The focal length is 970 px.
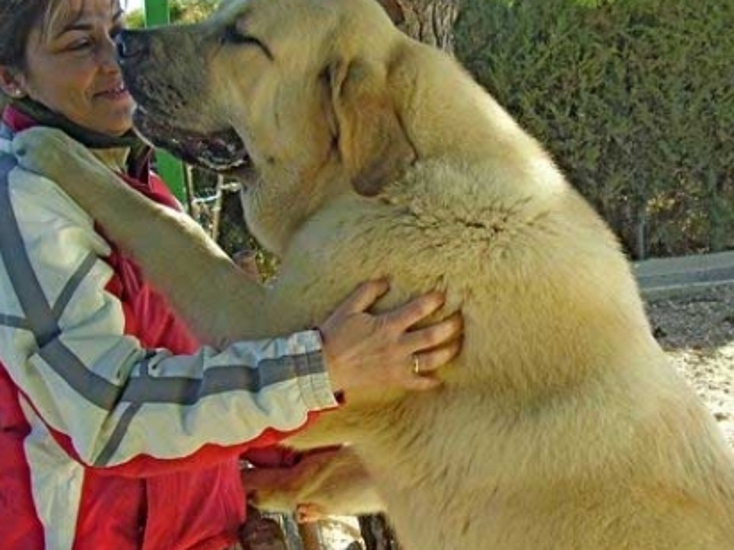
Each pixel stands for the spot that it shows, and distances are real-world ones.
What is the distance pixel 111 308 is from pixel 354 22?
1147mm

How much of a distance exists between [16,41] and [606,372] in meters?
1.58

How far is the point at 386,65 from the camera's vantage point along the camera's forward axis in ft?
8.60

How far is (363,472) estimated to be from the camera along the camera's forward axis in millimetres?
2663

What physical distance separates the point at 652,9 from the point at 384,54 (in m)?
8.13

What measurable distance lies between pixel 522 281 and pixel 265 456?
977mm

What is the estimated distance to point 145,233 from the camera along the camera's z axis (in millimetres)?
2359

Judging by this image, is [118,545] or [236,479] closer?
[118,545]

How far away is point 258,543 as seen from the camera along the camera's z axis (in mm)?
2235

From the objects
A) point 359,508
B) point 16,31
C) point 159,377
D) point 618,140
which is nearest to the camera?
point 159,377

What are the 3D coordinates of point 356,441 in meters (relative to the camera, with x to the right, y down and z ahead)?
(-0.03, 0.41, 2.40)

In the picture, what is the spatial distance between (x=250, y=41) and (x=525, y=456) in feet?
4.38

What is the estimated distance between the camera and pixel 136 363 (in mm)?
1871

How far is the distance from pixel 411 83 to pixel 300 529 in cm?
133

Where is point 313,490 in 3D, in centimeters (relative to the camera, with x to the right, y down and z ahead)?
(-15, 59, 269)

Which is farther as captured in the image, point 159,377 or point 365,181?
point 365,181

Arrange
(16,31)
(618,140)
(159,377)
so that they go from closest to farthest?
1. (159,377)
2. (16,31)
3. (618,140)

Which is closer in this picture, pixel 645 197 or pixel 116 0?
pixel 116 0

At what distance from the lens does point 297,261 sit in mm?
2362

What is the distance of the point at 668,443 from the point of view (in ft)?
7.37

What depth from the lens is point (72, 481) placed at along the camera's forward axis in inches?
79.1

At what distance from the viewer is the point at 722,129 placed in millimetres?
10306

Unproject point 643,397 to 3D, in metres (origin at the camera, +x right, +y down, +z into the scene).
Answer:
(0.65, 0.29, 2.28)
